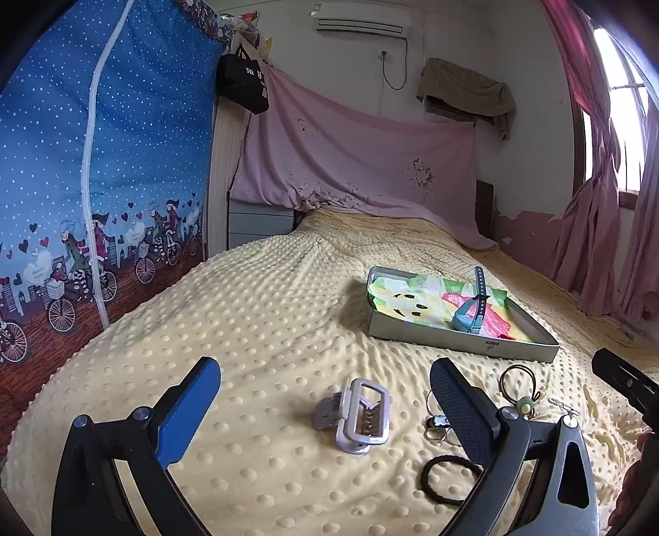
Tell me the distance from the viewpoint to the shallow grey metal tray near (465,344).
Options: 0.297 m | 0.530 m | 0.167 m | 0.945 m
0.297 m

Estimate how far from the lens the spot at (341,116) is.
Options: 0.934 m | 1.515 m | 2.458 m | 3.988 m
1.515 m

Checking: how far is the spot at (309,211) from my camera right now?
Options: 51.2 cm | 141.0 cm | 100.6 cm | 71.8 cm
141.0 cm

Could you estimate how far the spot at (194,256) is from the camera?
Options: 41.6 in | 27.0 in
41.6 in

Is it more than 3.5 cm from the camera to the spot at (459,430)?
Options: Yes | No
Yes

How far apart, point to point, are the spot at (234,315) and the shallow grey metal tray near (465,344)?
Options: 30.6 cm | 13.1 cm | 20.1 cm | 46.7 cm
30.6 cm

